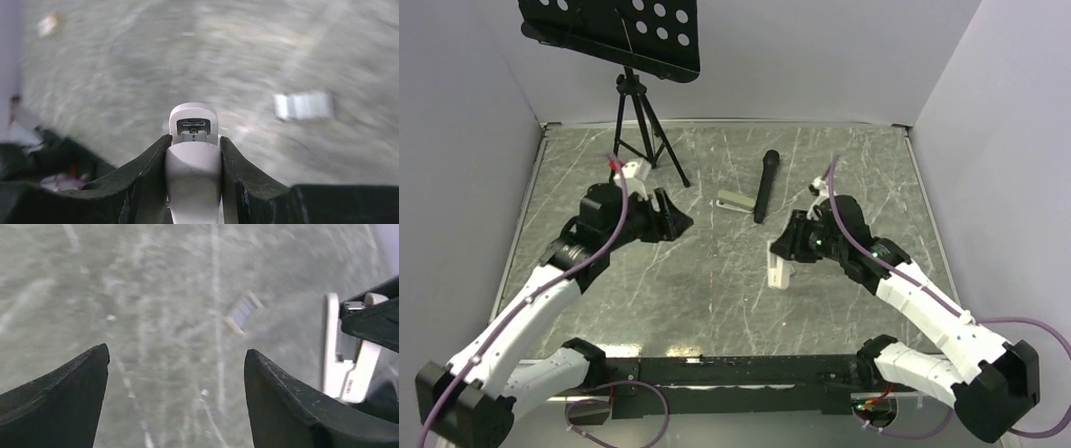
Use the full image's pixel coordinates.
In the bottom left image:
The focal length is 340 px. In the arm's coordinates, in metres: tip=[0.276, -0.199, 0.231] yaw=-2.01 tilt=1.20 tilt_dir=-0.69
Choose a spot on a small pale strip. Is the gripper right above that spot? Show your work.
Small pale strip: pixel (244, 314)
Where the gripper would land: (64, 377)
Gap right in the picture ~ 0.221 m
Gap up in the picture ~ 0.092 m
Picture right, in the arm's axes = (cos(yaw), sin(yaw)) = (cos(-2.01), sin(-2.01)) = (-0.425, -0.905)
Picture up, in the arm's axes = (-sin(yaw), cos(yaw)) = (0.905, -0.425)
Move = gap right * picture right + gap up * picture up = 0.221 * (-0.425, -0.905) + 0.092 * (0.905, -0.425) = (-0.011, -0.239) m
Target = tip + move = (0.276, -0.199) + (-0.011, -0.239) = (0.265, -0.438) m
Length of the move = sqrt((-0.011)**2 + (-0.239)**2) = 0.239 m
Lined up (within 0.02 m)? 0.239 >= 0.02, so no
